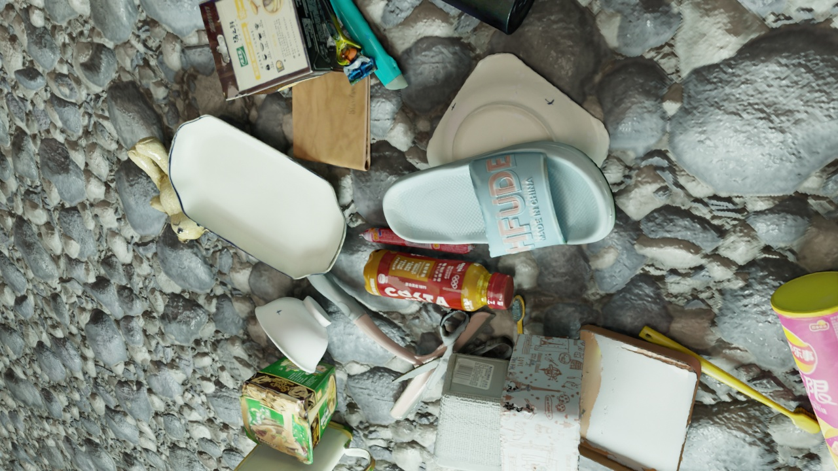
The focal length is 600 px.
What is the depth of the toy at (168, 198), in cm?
83.8
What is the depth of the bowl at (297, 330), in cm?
82.1
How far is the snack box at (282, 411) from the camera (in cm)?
87.1
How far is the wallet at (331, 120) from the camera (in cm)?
70.7
